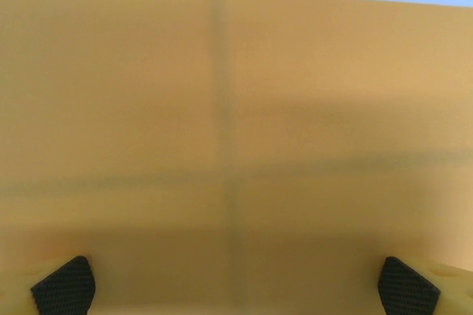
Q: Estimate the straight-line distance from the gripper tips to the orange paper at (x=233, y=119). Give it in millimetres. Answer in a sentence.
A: The gap from the gripper tips to the orange paper at (x=233, y=119) is around 44 mm.
